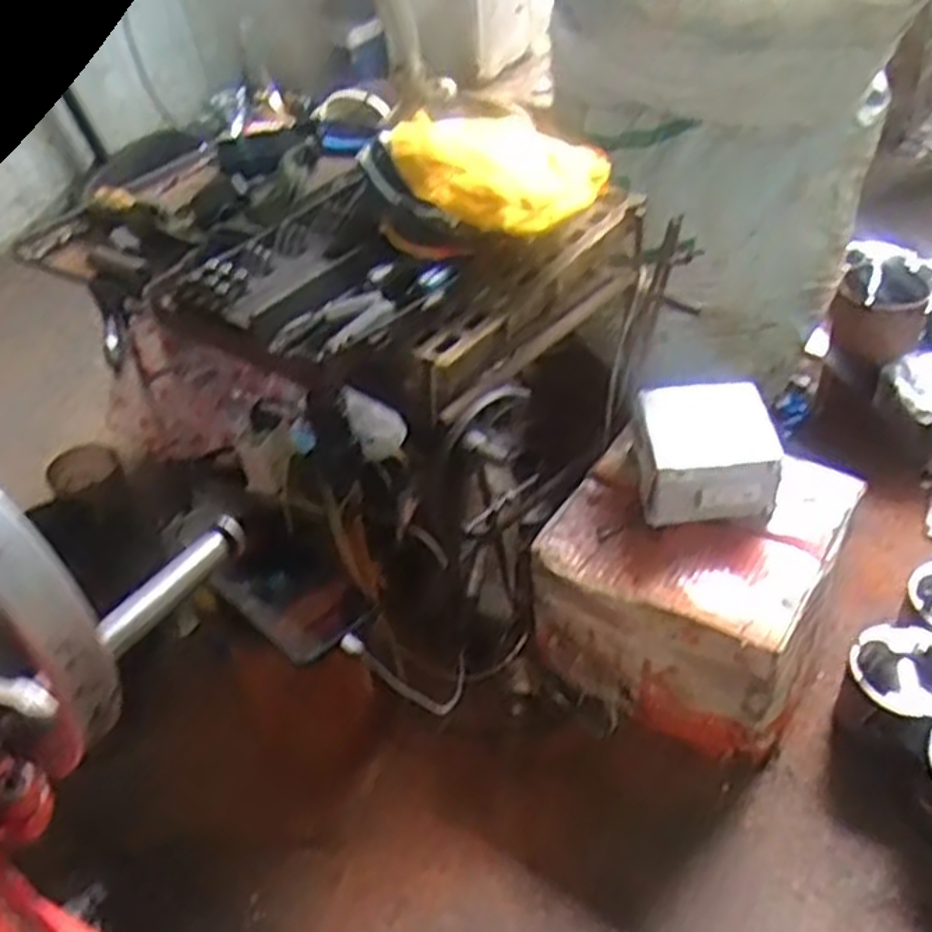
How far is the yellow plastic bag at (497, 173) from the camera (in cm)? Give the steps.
Edges: (402, 121), (583, 211)
Real size ~ 17.0 cm
Size in the image = sqrt((583 - 402)**2 + (211 - 121)**2) = 202 px
Focal length ~ 950 px
Distance = focal length * real size / size in the image = 950 * 17.0 / 202 = 80.0 cm
